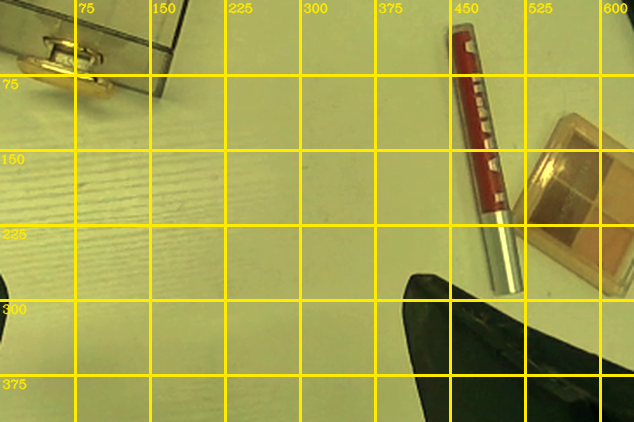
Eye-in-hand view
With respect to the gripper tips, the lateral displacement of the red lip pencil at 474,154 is 12.2 centimetres right.
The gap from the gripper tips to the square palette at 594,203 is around 26.2 centimetres.
